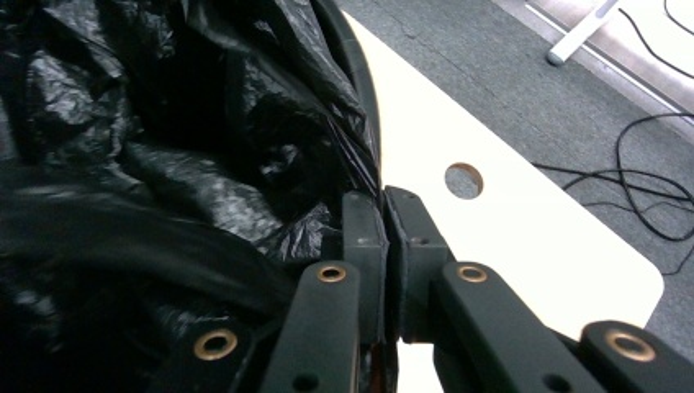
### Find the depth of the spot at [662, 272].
About 44.3 inches from the camera.

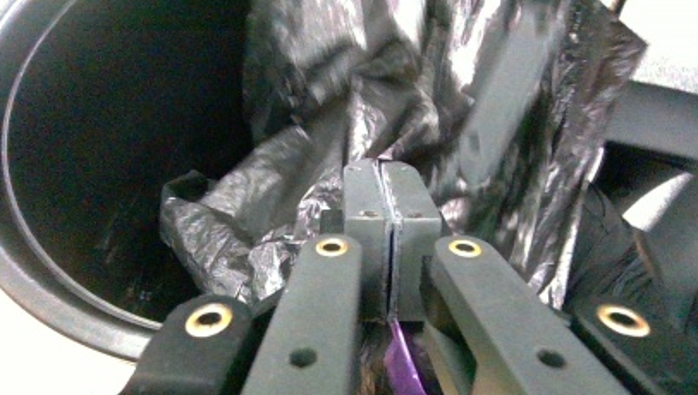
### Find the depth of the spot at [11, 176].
About 6.5 inches from the camera.

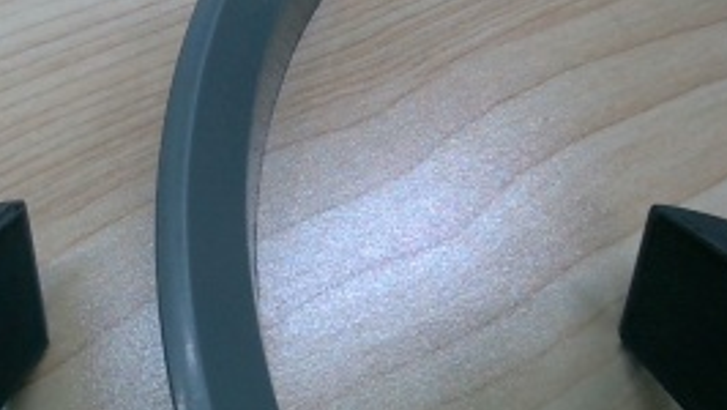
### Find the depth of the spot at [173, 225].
About 3.0 inches from the camera.

